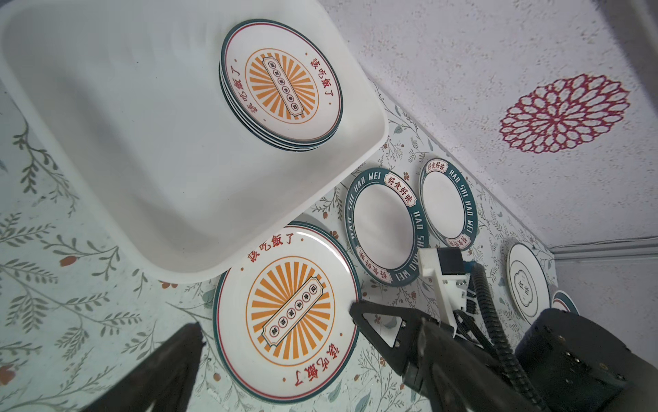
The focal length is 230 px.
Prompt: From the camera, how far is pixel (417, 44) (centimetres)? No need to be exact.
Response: ~43 centimeters

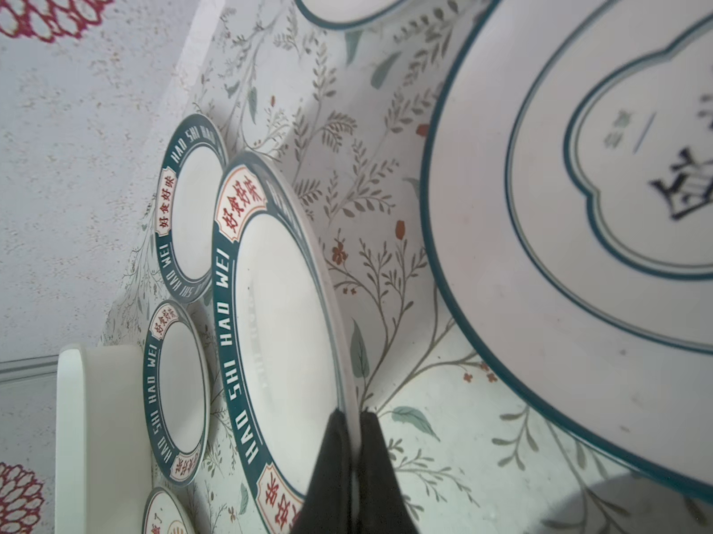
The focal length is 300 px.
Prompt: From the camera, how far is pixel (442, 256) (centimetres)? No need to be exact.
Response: ~13 centimeters

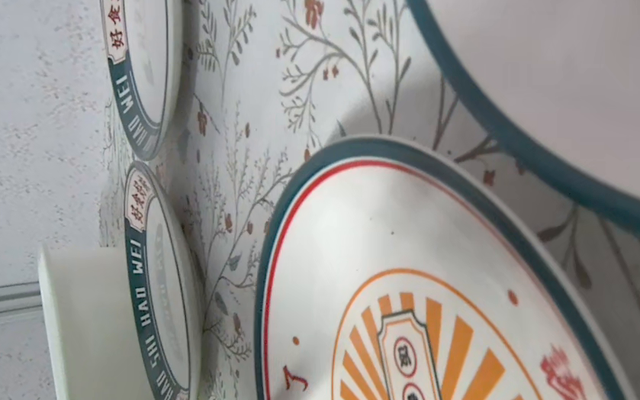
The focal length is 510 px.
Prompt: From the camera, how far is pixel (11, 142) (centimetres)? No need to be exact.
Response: ~67 centimeters

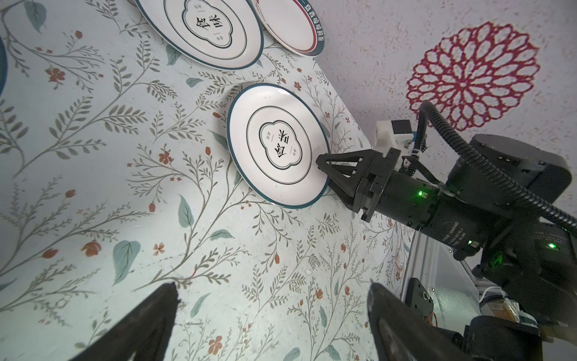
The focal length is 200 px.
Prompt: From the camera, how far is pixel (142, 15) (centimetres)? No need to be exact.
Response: ~23 centimeters

